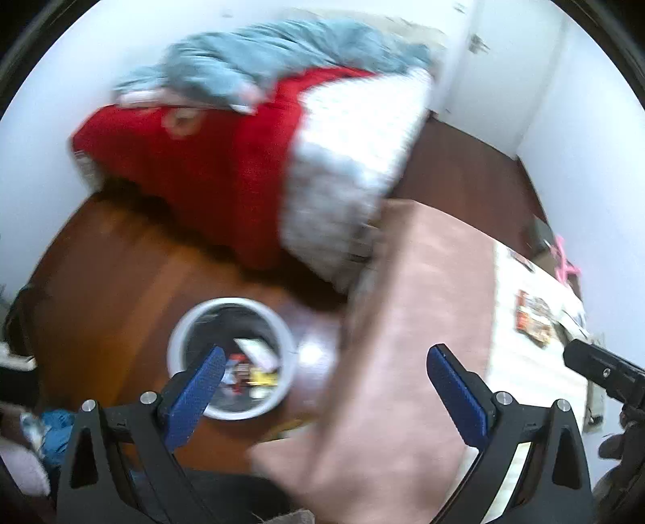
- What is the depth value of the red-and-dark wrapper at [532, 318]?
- Approximately 33.6 centimetres
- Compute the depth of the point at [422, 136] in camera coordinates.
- Approximately 167.1 centimetres
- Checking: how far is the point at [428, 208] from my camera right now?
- Approximately 46.7 centimetres
